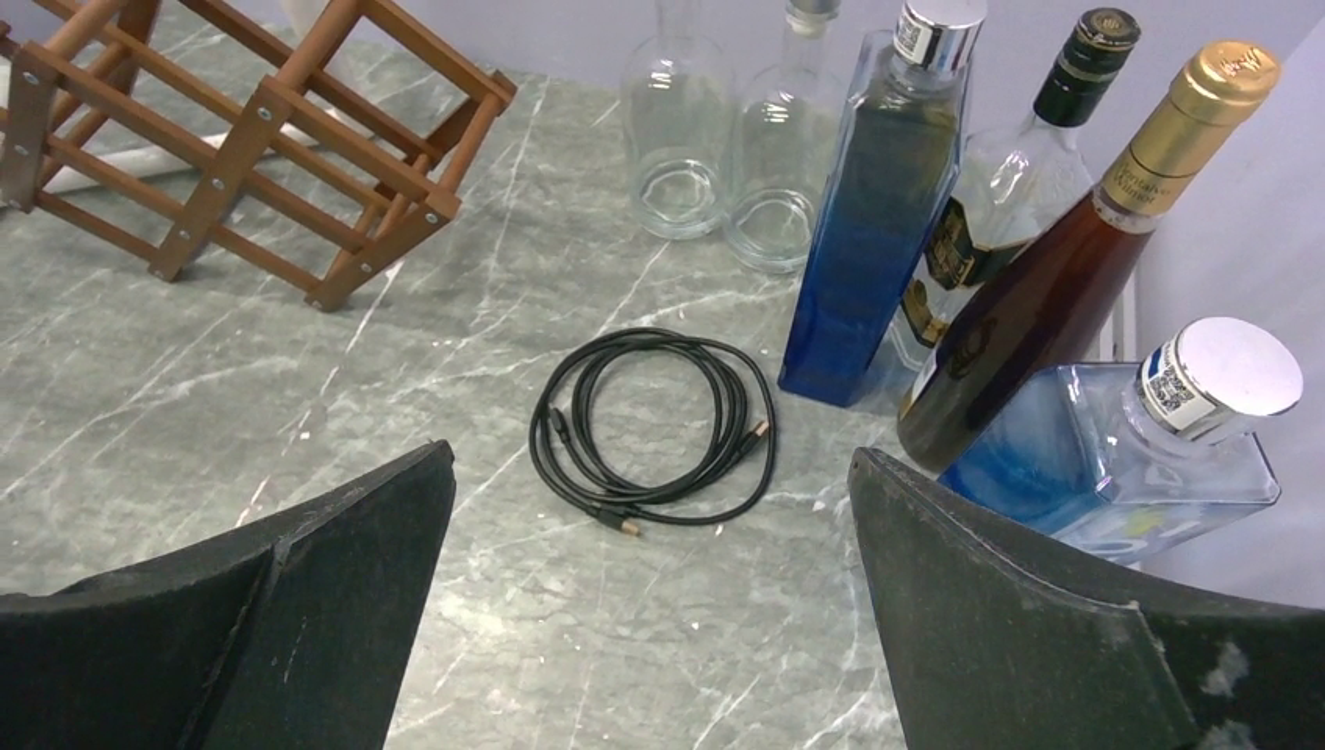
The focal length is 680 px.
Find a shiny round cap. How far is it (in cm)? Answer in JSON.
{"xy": [922, 32], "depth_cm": 27.8}
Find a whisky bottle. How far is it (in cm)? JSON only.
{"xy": [1024, 180], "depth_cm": 38.0}
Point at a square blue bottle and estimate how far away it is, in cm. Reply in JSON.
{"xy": [1116, 460], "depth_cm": 21.5}
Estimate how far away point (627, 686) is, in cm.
43.8
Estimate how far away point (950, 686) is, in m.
0.092
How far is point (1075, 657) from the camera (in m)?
0.063
